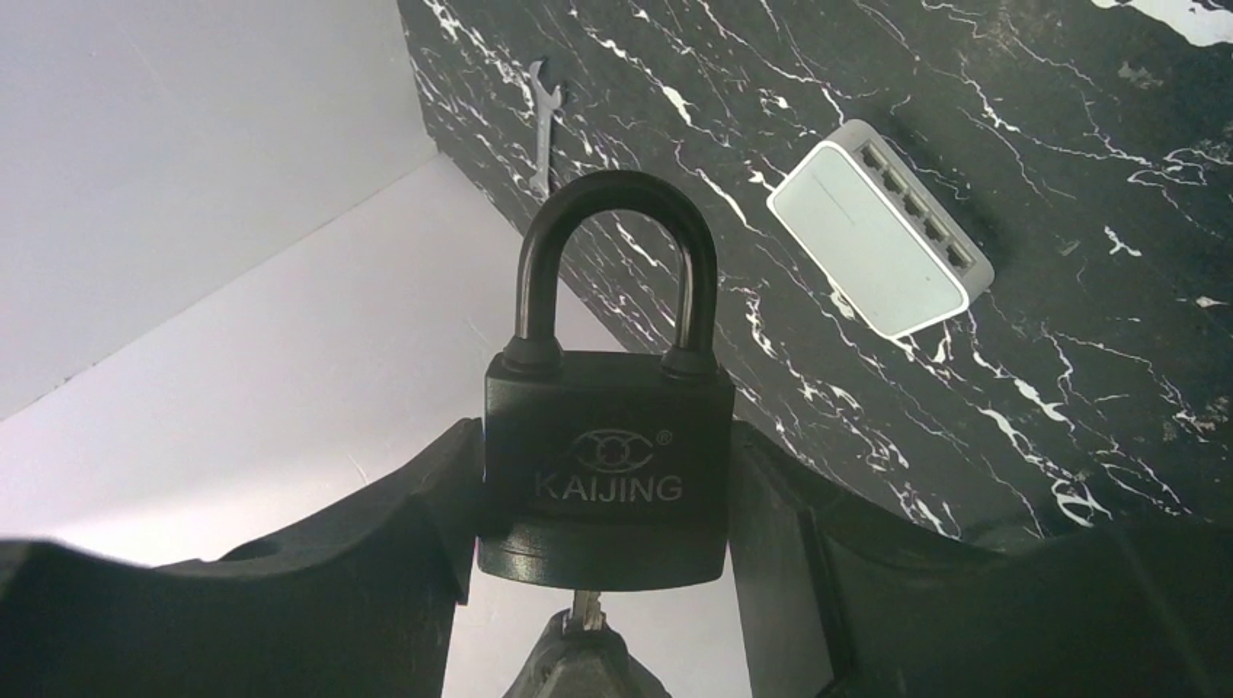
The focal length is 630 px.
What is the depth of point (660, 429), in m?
0.129
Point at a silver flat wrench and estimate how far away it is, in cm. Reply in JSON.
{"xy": [543, 122], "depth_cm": 53.8}
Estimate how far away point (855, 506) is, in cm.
9.1
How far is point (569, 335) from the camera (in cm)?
80.3
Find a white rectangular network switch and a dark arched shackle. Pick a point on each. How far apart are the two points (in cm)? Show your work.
White rectangular network switch: pixel (880, 224), depth: about 29.7 cm
Dark arched shackle: pixel (700, 291), depth: about 12.8 cm
Difference in the image plane: about 11.8 cm
Depth difference = 29.7 - 12.8 = 16.9 cm
Total distance = sqrt(difference in the image plane^2 + depth difference^2) = sqrt(11.8^2 + 16.9^2) = 20.6 cm
